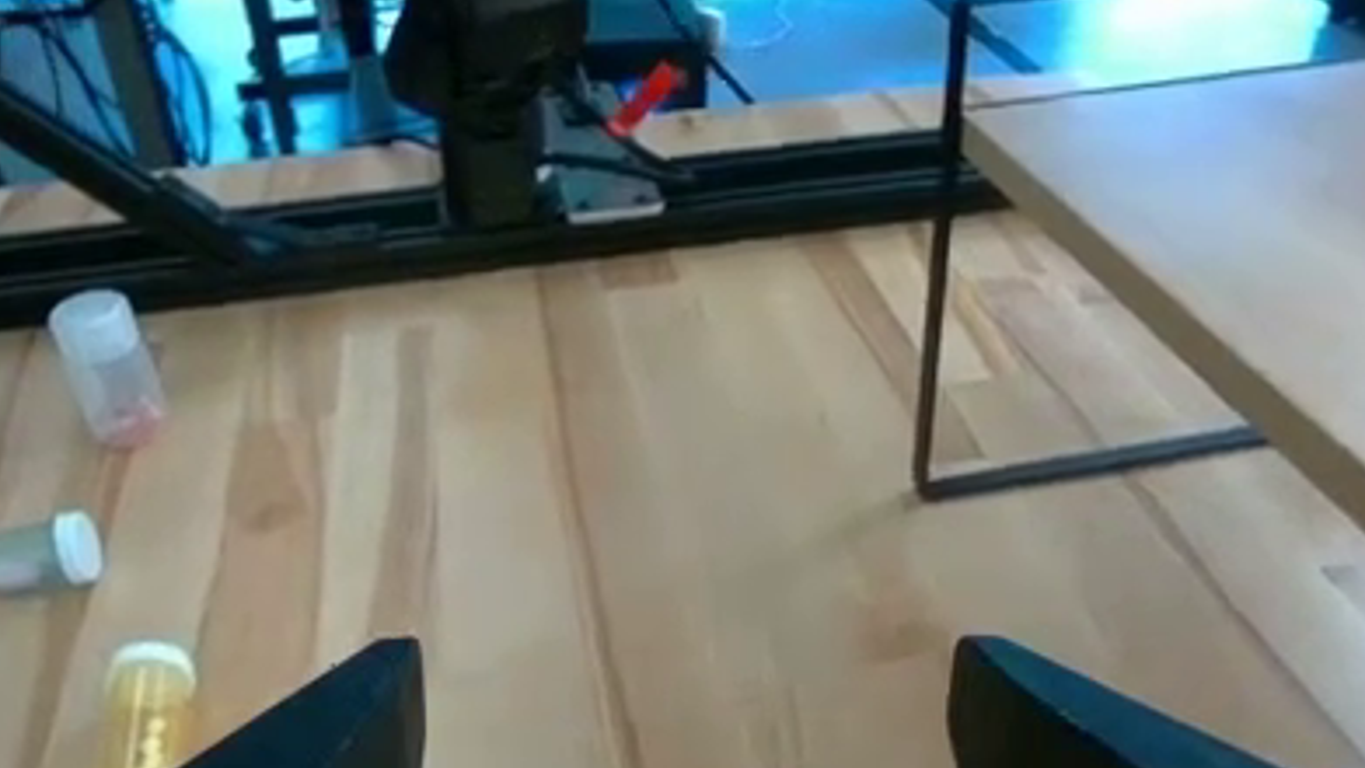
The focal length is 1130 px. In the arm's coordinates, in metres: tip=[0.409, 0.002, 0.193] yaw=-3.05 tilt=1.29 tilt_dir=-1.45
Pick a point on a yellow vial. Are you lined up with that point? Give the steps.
Yellow vial: at (151, 668)
Going straight down, the gripper lands: below the image
Gap right in the image: about -0.167 m
Gap up in the image: about 0.175 m
Image right, in the arm's axes = (cos(yaw), sin(yaw)) = (cos(-3.05), sin(-3.05)) = (-0.996, -0.091)
Image up, in the arm's axes = (-sin(yaw), cos(yaw)) = (0.091, -0.996)
Move = gap right * image right + gap up * image up = -0.167 * (-0.996, -0.091) + 0.175 * (0.091, -0.996) = (0.182, -0.159) m
Goal = tip + move = (0.409, 0.002) + (0.182, -0.159) = (0.591, -0.157) m
Length of the move = sqrt(0.182^2 + (-0.159)^2) = 0.242 m
Lined up (within 0.02 m)? 0.242 >= 0.02, so no
